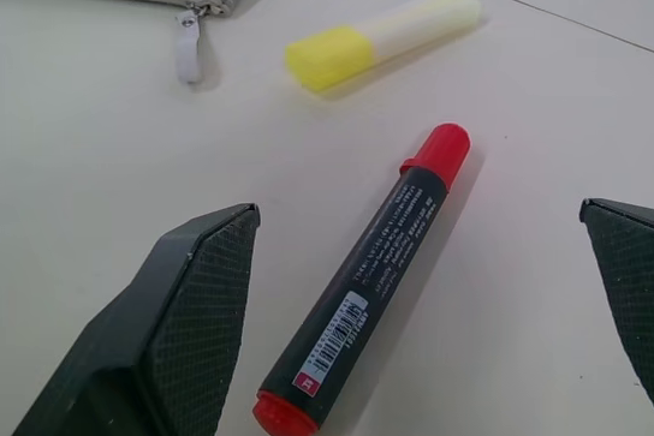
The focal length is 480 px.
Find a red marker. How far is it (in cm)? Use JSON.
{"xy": [299, 390], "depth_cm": 12.5}
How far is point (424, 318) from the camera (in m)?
0.156
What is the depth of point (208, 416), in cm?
7.1
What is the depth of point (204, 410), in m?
0.070
